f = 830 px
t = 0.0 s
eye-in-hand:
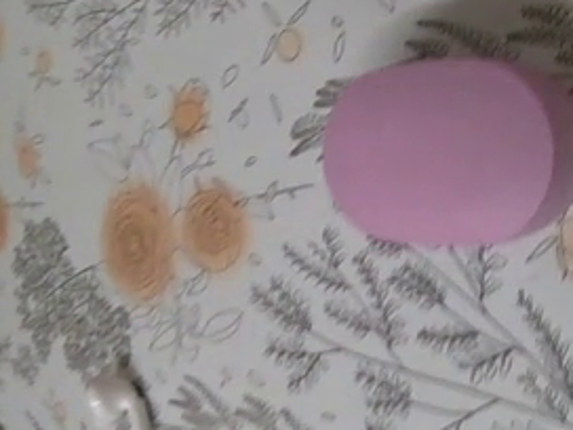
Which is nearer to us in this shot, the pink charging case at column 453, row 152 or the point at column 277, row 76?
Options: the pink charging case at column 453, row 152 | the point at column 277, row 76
the pink charging case at column 453, row 152
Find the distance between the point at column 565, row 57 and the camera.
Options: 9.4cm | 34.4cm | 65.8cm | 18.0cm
18.0cm
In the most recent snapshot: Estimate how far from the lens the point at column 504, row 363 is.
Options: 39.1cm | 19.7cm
19.7cm
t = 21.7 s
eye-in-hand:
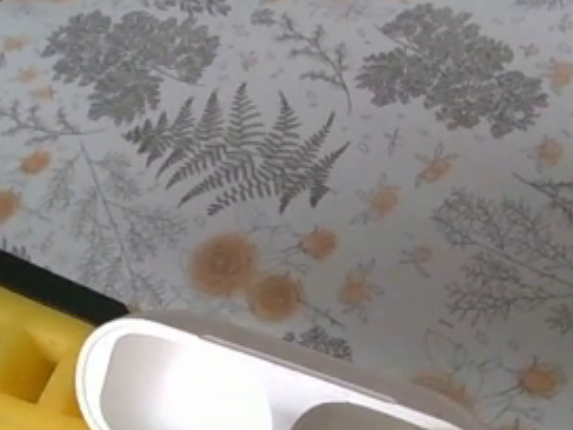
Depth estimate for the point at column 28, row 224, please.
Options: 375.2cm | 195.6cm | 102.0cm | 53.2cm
53.2cm
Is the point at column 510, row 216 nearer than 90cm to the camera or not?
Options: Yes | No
Yes
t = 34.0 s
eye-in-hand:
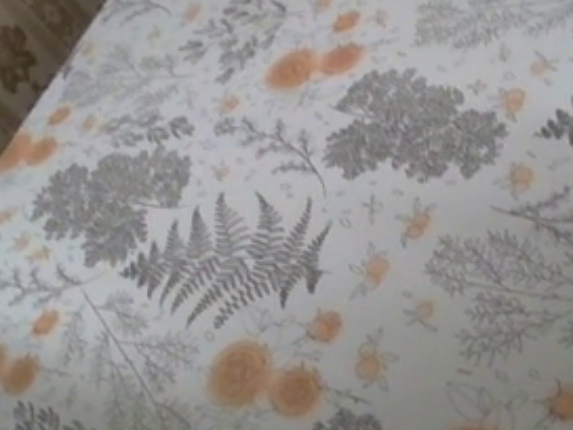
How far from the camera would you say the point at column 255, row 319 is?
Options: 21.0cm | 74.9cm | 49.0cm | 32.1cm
49.0cm
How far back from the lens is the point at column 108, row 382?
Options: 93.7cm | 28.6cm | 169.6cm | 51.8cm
51.8cm
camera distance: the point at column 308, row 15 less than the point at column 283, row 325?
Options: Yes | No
No
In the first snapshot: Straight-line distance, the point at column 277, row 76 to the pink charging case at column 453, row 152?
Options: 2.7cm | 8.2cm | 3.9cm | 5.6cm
8.2cm
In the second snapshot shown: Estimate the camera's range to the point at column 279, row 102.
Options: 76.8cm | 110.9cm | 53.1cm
53.1cm
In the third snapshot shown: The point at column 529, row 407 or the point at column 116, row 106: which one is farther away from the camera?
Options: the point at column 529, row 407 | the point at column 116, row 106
the point at column 116, row 106
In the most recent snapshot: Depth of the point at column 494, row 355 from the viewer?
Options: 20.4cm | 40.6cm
40.6cm
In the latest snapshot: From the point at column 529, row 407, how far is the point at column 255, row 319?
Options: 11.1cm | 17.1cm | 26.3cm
17.1cm
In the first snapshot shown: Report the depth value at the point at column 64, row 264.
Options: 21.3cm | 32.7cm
32.7cm
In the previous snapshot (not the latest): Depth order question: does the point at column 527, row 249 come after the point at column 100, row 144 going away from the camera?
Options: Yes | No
No
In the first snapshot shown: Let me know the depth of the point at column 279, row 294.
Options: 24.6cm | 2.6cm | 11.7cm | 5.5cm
24.6cm
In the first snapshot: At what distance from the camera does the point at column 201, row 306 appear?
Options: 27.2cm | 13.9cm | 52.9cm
27.2cm
